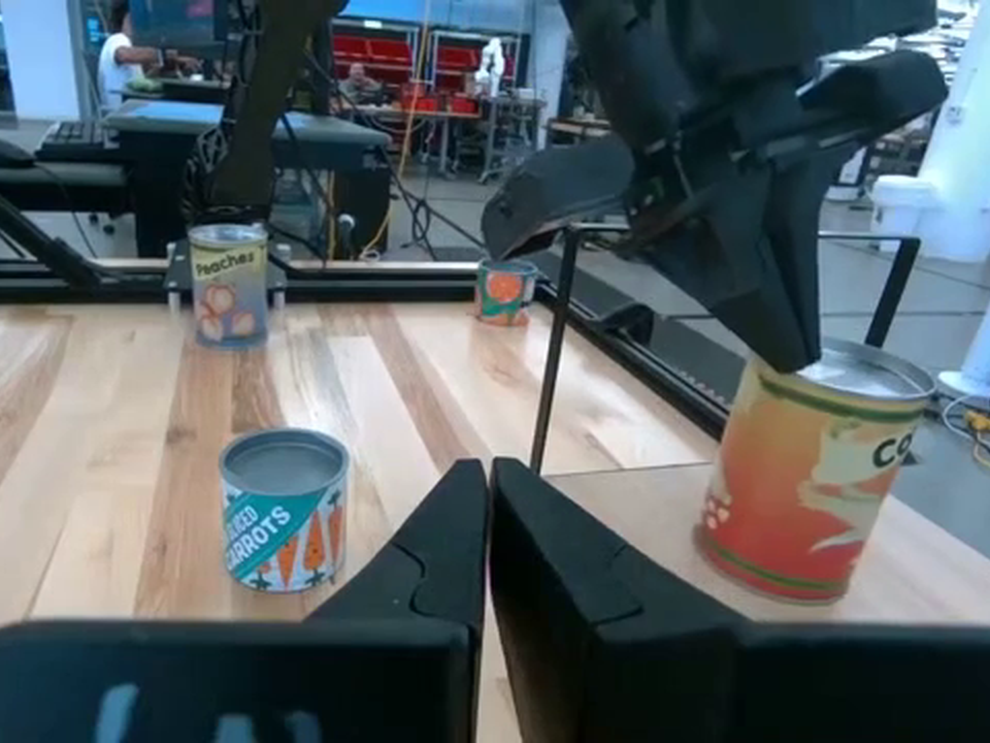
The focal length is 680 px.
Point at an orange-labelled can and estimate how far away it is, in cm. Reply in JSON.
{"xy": [809, 496], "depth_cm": 27.1}
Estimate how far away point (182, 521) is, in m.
0.364
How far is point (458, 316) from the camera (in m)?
0.707
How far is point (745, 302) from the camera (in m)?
0.253
